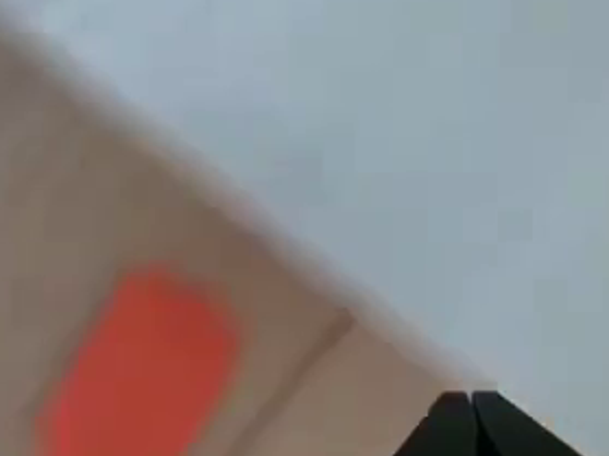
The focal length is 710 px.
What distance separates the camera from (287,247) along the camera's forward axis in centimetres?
20.4

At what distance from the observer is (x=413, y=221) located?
20.8 centimetres

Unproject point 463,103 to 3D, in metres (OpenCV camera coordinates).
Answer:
(0.047, -0.037, 0.209)

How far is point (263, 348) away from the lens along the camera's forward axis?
20.5cm

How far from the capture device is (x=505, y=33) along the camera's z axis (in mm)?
209

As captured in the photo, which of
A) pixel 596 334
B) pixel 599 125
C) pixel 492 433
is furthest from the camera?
pixel 599 125

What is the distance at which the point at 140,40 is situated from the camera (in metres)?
0.19

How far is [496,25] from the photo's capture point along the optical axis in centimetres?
20.8

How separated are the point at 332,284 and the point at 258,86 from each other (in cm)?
5.9

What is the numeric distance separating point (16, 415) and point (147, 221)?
0.06 m

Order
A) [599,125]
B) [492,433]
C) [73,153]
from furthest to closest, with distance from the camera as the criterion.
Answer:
[599,125]
[73,153]
[492,433]

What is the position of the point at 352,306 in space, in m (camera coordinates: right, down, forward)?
(0.015, 0.023, 0.208)

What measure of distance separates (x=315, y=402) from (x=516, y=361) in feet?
0.21

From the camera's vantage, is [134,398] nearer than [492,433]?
No

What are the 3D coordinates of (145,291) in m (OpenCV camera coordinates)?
(-0.042, 0.018, 0.198)

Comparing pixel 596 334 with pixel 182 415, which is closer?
pixel 596 334

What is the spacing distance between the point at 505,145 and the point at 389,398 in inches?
3.35

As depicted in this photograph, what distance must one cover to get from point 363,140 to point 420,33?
0.114ft

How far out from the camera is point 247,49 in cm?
19.7

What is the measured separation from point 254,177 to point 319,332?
4.8 centimetres

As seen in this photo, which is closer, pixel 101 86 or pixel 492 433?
pixel 492 433

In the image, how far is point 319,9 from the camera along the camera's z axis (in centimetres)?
20.0

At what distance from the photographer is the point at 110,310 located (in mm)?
197
